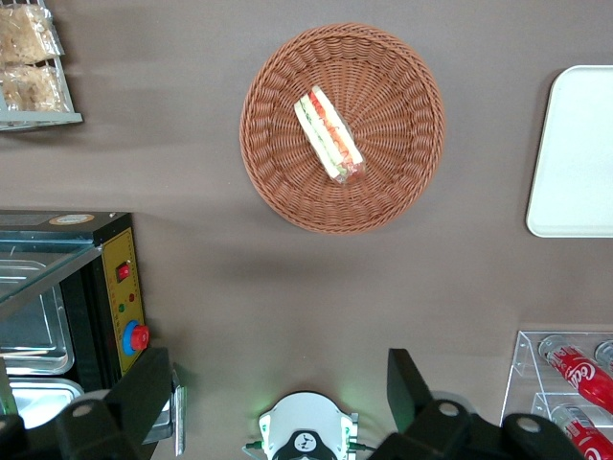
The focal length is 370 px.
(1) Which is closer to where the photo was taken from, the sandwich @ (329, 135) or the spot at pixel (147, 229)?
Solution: The sandwich @ (329, 135).
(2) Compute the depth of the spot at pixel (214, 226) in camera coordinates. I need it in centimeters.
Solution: 63.7 centimeters.
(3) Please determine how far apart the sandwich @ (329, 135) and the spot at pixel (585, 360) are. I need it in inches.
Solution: 22.2 inches.
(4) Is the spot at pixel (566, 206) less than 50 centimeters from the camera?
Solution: Nope.
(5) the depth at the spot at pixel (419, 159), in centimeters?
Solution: 55.9 centimeters.
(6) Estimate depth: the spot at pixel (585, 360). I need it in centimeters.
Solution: 61.2 centimeters.
